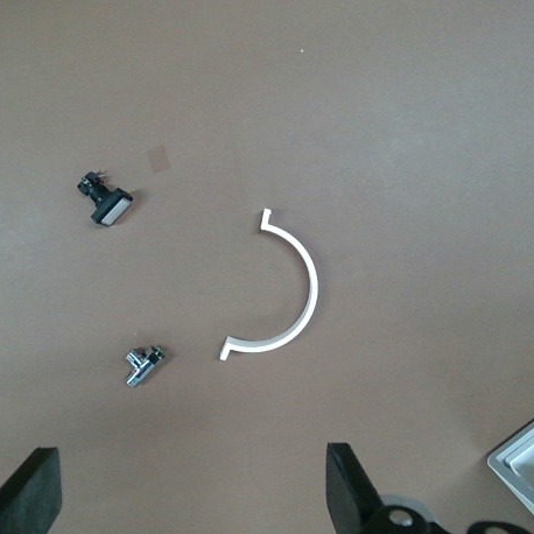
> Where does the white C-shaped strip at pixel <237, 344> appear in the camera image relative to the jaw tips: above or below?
The white C-shaped strip at pixel <237, 344> appears above the jaw tips in the camera image.
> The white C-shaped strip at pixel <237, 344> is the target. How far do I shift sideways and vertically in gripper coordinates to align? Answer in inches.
Move the gripper 1.0 in to the right and 1.9 in down.
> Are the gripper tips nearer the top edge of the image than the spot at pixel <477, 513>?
Yes.
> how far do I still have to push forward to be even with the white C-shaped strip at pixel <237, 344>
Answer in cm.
Approximately 40.2 cm.
